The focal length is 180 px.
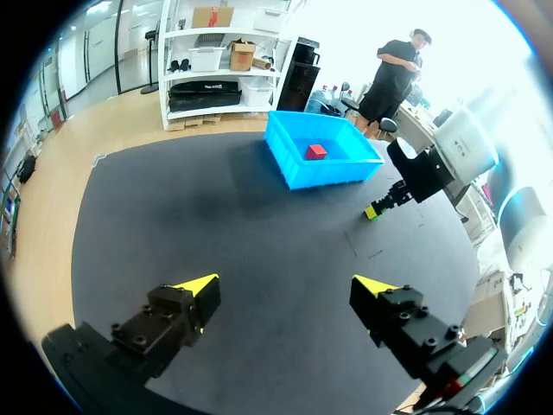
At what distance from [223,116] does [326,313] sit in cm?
194.0

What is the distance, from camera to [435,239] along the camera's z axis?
1.246ft

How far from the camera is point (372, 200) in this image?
37.6 centimetres

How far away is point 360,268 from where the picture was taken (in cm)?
27.3

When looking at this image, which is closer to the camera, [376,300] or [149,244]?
[376,300]

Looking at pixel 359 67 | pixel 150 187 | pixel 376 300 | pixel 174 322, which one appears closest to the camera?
pixel 174 322

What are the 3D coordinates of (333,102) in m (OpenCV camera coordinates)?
(0.610, -1.353, 1.909)

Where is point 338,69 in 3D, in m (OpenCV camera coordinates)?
(0.661, -1.754, 1.671)

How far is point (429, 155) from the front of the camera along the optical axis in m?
0.18

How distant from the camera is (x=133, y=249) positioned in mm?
192

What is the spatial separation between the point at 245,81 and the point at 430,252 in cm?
197.0

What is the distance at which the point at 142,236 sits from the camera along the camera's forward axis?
20.8cm

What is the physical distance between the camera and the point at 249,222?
0.886 ft

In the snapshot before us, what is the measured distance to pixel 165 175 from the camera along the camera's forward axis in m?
0.27

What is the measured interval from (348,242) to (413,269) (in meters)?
0.18

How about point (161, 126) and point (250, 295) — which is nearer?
point (250, 295)

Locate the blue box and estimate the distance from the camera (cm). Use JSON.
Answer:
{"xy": [329, 169], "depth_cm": 31.2}

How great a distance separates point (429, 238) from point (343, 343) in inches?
14.40
